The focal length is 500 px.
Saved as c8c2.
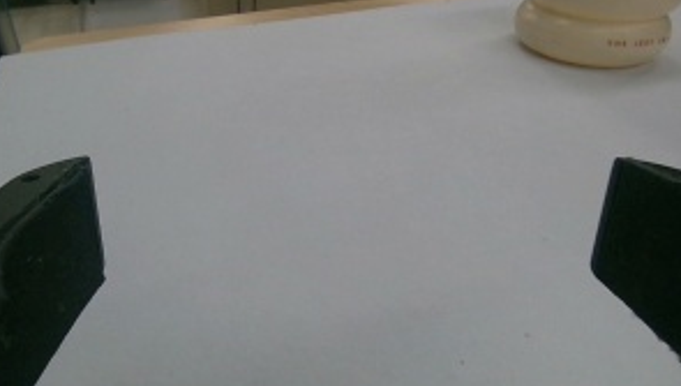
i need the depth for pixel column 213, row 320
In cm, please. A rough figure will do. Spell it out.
seventeen centimetres
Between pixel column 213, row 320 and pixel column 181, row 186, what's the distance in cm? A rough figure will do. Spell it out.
eight centimetres
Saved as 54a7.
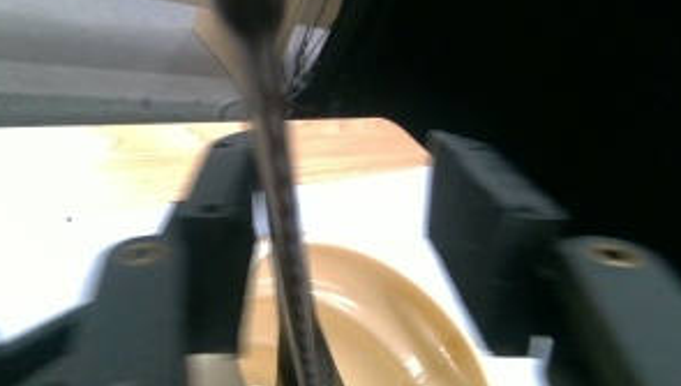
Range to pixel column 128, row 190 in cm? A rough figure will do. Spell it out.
twenty-nine centimetres
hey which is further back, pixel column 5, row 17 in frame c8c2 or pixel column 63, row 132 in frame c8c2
pixel column 5, row 17 in frame c8c2
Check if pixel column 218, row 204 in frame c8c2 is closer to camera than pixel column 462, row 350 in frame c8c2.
no
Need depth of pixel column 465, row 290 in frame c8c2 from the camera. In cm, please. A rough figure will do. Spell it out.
nineteen centimetres
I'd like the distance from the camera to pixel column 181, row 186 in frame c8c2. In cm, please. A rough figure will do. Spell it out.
twenty-three centimetres
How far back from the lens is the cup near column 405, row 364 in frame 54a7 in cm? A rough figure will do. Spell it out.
seventeen centimetres
